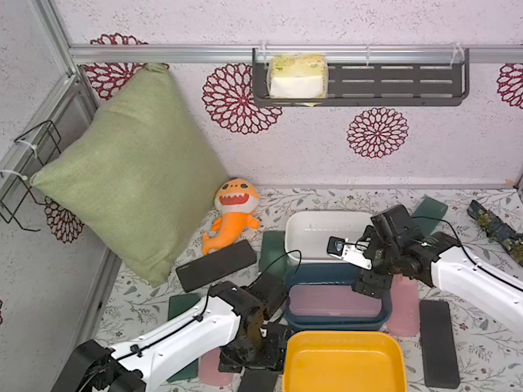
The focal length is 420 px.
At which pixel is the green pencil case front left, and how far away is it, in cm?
(177, 305), 98.2 cm
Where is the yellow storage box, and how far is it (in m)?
(365, 371), 0.878 m
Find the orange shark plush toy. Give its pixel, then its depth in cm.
(235, 199), 110.0 cm
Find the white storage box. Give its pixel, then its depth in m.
(307, 230), 1.126 m
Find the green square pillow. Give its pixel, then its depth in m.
(137, 167), 0.593 m
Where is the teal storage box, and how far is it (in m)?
(314, 290), 1.024 m
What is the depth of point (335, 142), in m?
1.177
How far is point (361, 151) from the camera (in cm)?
120.4
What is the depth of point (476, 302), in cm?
57.9
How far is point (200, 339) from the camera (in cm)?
53.9
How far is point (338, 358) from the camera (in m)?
0.906
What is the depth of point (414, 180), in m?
1.276
